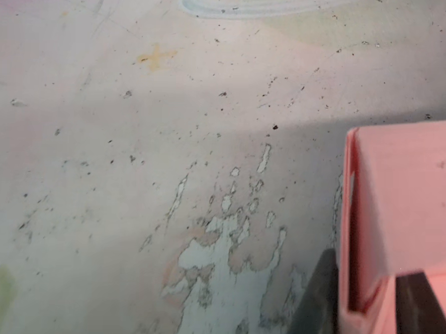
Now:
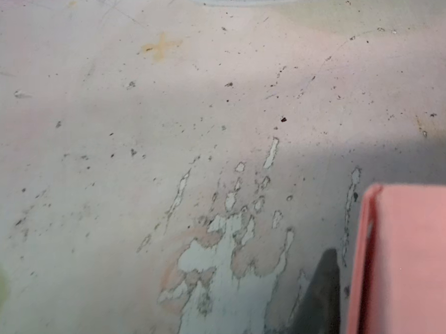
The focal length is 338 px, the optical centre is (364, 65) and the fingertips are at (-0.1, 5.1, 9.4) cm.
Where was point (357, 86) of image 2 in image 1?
[343, 96]
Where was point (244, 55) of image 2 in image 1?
[237, 66]
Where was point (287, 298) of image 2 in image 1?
[281, 289]
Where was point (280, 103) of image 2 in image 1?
[271, 111]
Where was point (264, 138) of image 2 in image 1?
[257, 145]
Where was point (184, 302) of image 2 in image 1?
[185, 296]
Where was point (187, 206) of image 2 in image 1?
[185, 208]
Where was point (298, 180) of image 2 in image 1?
[289, 183]
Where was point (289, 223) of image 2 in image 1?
[282, 223]
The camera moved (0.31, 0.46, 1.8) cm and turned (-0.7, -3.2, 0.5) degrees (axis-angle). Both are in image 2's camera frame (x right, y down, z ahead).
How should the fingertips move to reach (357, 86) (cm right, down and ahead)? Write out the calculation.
Match in image 1: (343, 96)
Lens distortion: small
With the camera's turn undone = (343, 96) rotated by (0.7, 3.2, -0.5) degrees = (362, 92)
Shift in y = 92 − 86 = 6 px, too small to triangulate
Depth by eye ≈ 20.7 cm
Right of the camera = (x − centre x) × depth ÷ focal length = (357 − 364) × 20.7 ÷ 338 = -0.4 cm
Down from the camera = (y − centre y) × depth ÷ focal length = (86 − 65) × 20.7 ÷ 338 = 1.3 cm
From the fingertips = (right, down, depth) − fingertips = (-0.4, 1.3, 20.7) − (-0.1, 5.1, 9.4) = (-0.3, -3.8, 11.3) cm
Would the fingertips close on that exact spot? no
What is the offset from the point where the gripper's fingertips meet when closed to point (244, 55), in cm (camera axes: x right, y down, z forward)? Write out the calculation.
Match in image 1: (237, 66)
Lens distortion: small
With the camera's turn undone = (237, 66) rotated by (0.7, 3.2, -0.5) degrees = (258, 63)
Shift in x = 258 − 244 = 14 px
Pixels from centre = 258 − 364 = -106 px
Depth = (focal length × move right − pixels from centre × move ahead) ÷ shift = (338 × 0.31 − (-106) × 1.8) ÷ 14 = (104.78 − (-190.8)) ÷ 14 = 295.58 ÷ 14 = 21.1 cm
Right of the camera = (x − centre x) × depth ÷ focal length = (244 − 364) × 21.1 ÷ 338 = -7.5 cm
Down from the camera = (y − centre y) × depth ÷ focal length = (55 − 65) × 21.1 ÷ 338 = -0.6 cm
From the fingertips = (right, down, depth) − fingertips = (-7.5, -0.6, 21.1) − (-0.1, 5.1, 9.4) = (-7.4, -5.7, 11.7) cm
Would the fingertips close on that exact spot? no
